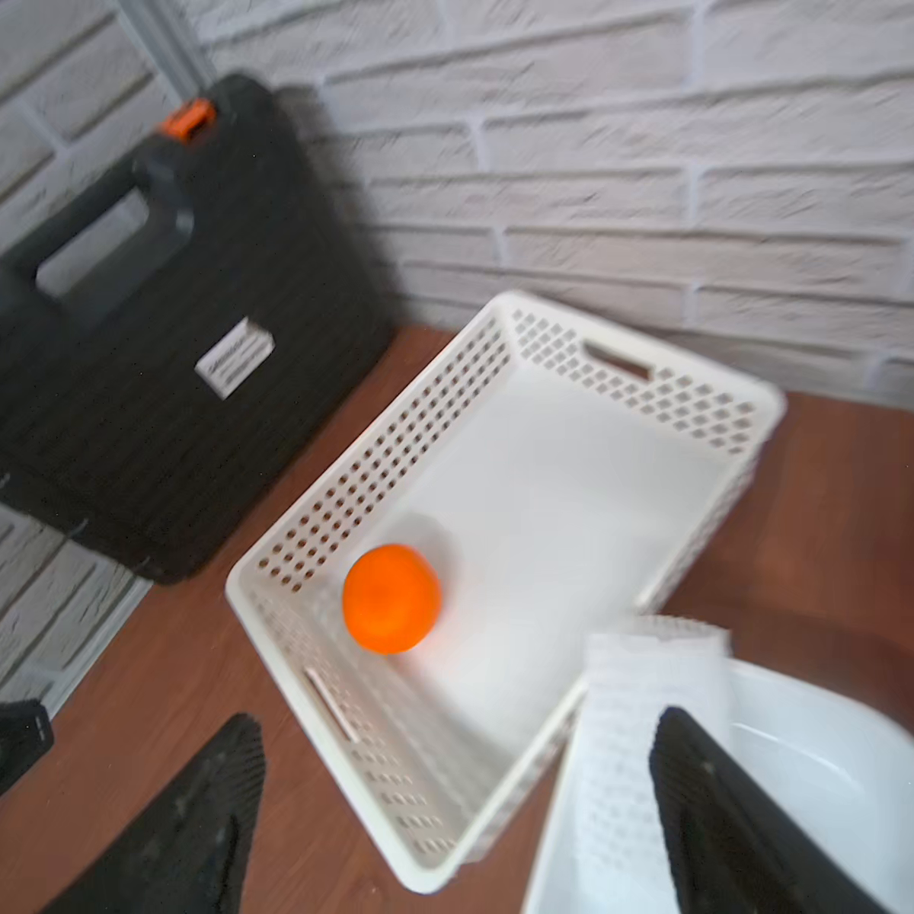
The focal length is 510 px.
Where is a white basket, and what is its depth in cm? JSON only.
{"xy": [558, 458], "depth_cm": 44.6}
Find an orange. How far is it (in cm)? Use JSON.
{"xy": [391, 585], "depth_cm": 37.3}
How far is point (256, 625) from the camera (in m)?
0.362
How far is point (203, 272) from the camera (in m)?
0.425
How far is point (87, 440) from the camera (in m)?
0.403
